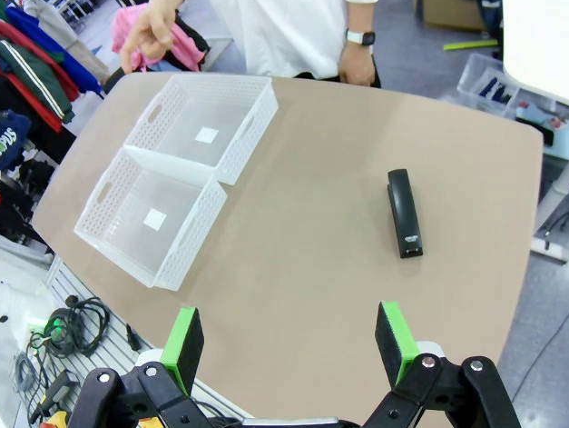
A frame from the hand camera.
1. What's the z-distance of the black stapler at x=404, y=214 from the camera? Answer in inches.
16.5 inches.
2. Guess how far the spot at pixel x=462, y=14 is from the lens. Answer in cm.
164.1 centimeters.
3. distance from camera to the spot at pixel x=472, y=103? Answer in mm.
1472 millimeters.
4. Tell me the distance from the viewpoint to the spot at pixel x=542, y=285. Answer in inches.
42.1 inches.
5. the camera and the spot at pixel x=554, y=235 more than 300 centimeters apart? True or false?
False.
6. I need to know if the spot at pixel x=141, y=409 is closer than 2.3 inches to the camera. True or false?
False.
